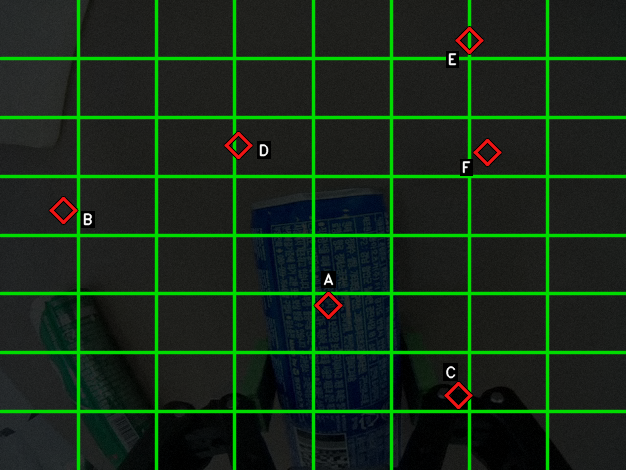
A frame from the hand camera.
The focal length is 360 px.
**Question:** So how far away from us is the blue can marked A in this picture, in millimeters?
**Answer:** 107 millimeters from the camera.

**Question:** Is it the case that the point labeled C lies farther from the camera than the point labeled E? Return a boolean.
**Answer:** false

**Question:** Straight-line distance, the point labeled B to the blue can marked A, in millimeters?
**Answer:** Roughly 275 millimeters in a straight line.

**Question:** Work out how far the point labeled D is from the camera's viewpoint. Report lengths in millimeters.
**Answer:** Depth: 172 millimeters.

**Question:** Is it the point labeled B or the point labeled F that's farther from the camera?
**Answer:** It would be the point labeled B.

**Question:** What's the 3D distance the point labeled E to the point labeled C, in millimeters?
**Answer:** Around 133 millimeters, point to point.

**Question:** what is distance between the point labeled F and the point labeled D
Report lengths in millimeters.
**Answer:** Straight line: 116 millimeters.

